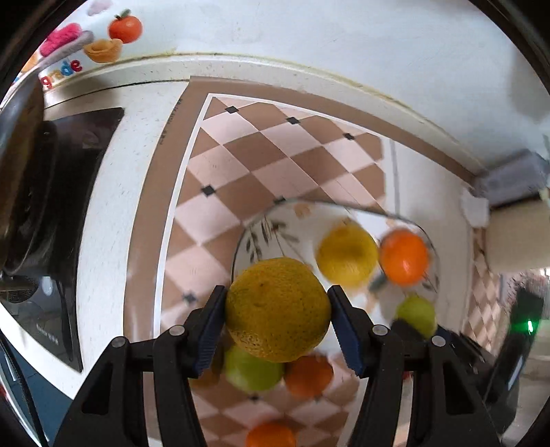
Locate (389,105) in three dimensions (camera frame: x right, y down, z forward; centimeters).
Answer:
(18.3, -20.7, 25.8)

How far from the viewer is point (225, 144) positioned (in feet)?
0.80

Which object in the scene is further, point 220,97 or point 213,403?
point 220,97

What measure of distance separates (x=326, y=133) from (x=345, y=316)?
26.5cm

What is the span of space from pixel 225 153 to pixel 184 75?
16.7 cm

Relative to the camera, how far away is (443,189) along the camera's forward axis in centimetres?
31.8

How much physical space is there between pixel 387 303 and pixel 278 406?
0.21 m

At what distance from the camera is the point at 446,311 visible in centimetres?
28.8

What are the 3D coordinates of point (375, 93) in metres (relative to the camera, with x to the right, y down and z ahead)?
(0.155, -0.220, 0.252)

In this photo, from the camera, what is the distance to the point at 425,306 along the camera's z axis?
17.9 centimetres

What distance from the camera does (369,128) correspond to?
0.29m

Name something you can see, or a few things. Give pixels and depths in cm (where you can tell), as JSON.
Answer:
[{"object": "lemon", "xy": [345, 255], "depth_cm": 18.9}, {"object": "patterned plate", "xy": [275, 227], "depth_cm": 22.9}, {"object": "orange", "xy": [404, 258], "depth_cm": 21.1}, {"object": "green apple", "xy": [252, 369], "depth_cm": 17.0}, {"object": "black stove", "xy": [44, 213]}]

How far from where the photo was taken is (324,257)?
0.654 ft

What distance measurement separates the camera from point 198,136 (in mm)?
239

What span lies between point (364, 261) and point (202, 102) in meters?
0.29

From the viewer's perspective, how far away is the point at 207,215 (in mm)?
231

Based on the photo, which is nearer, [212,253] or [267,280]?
[267,280]
